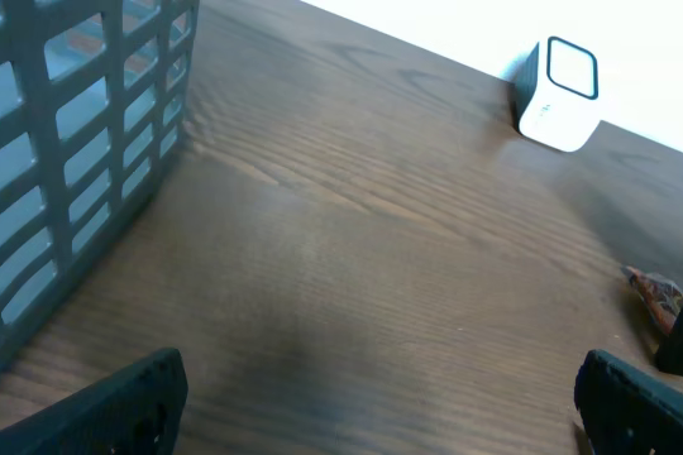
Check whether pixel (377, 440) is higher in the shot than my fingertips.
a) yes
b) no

b)

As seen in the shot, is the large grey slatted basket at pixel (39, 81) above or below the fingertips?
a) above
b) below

a)

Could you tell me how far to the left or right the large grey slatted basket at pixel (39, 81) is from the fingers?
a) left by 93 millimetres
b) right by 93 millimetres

a)

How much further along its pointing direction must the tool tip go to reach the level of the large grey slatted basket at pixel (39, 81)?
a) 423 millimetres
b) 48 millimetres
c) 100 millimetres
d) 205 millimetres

b)

